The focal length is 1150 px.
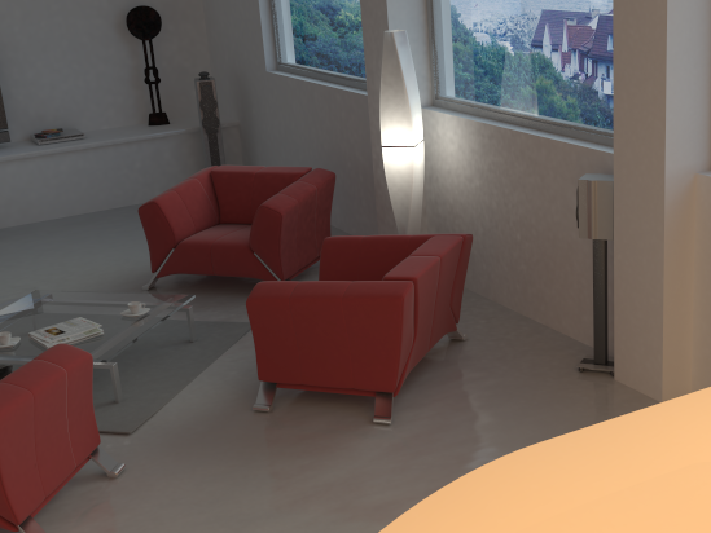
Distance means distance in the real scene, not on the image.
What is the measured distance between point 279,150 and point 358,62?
1.77 m

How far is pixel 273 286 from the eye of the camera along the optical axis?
242 inches

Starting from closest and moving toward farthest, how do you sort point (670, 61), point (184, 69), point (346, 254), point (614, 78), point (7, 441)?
1. point (7, 441)
2. point (670, 61)
3. point (614, 78)
4. point (346, 254)
5. point (184, 69)

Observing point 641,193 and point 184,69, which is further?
point 184,69

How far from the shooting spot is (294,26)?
10060 millimetres

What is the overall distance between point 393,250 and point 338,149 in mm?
2827

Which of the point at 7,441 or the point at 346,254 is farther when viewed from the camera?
the point at 346,254

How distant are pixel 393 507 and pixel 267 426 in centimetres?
117

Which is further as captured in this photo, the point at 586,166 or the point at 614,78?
the point at 586,166

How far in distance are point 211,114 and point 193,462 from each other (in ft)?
18.9

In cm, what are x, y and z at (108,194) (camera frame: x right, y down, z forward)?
(-232, -67, 1104)

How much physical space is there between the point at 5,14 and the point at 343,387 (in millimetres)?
6396

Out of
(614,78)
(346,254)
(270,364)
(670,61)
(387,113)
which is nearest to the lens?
(670,61)

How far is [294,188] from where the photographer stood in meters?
8.24

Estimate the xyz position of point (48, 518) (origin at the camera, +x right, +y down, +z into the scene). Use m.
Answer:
(-1.41, 1.16, 5.32)

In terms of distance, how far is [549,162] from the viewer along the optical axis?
22.2ft

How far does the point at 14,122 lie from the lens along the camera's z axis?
11116 millimetres

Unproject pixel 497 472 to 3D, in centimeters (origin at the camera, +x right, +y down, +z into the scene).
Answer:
(22, 31, 172)

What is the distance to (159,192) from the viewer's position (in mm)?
11261

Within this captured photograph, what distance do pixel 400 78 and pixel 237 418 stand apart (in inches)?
100

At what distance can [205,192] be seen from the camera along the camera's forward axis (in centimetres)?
874

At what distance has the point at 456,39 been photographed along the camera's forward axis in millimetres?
7708

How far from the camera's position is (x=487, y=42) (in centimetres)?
737
